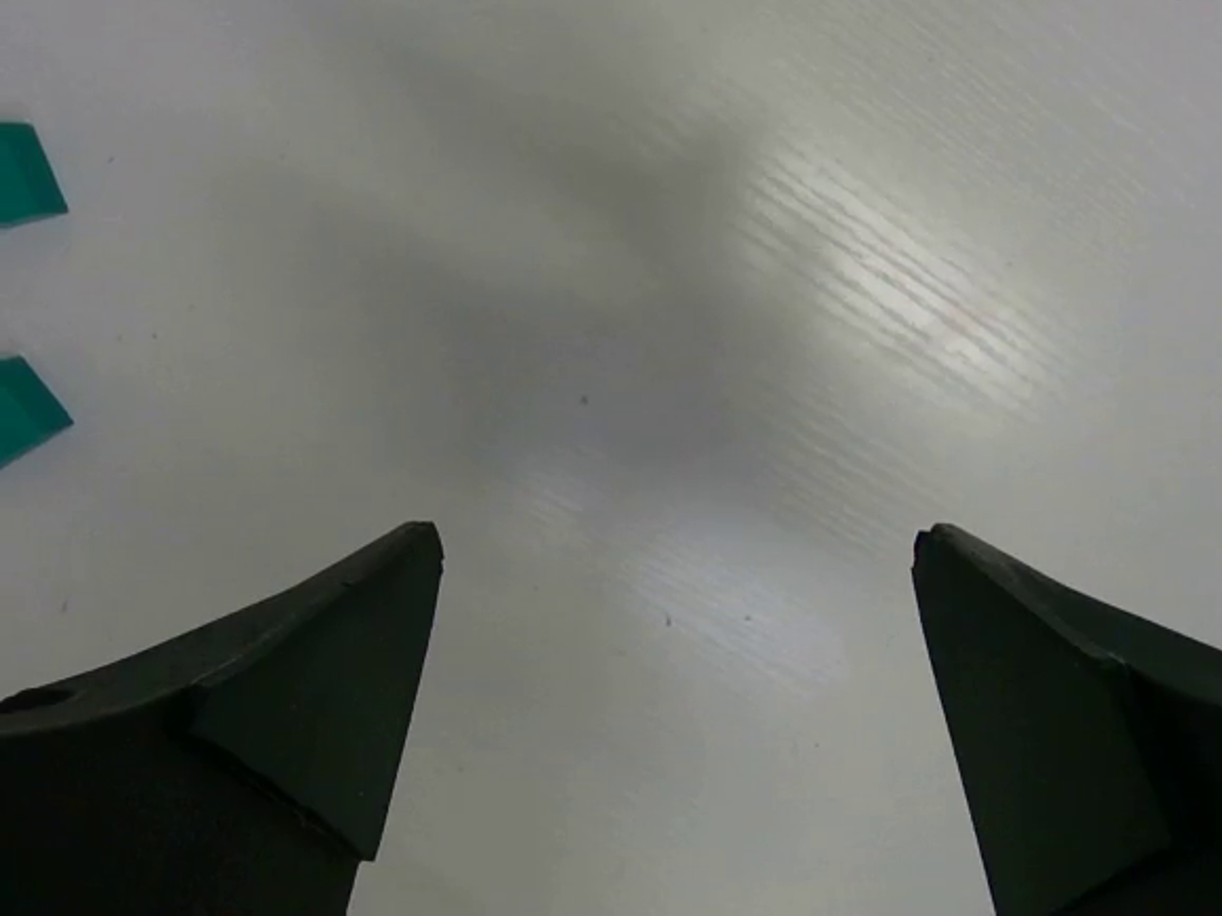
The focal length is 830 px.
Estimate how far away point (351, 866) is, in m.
0.11
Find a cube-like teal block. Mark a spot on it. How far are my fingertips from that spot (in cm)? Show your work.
Where the fingertips would meet: at (675, 540), depth ≈ 14.9 cm
Cube-like teal block: at (30, 193), depth ≈ 22.8 cm
Forward = object depth - fingertip depth = 22.8 - 14.9 = 7.9 cm
Right of the fingertips ≈ -18.0 cm
Down from the fingertips ≈ -8.4 cm
Straight-line distance = √(forward² + right² + down²) = √(7.9² + (-18.0)² + (-8.4)²) = 21.4 cm
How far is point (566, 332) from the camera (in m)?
0.24
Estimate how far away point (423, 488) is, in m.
0.25
